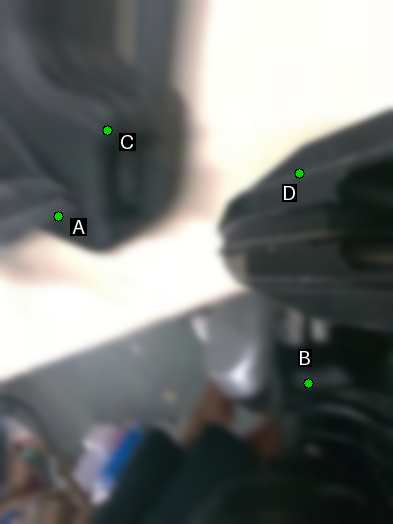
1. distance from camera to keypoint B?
300mm.
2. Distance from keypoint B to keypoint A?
269mm.
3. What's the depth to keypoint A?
129mm.
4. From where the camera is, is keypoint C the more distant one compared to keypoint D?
Yes.
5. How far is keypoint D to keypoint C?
71mm.
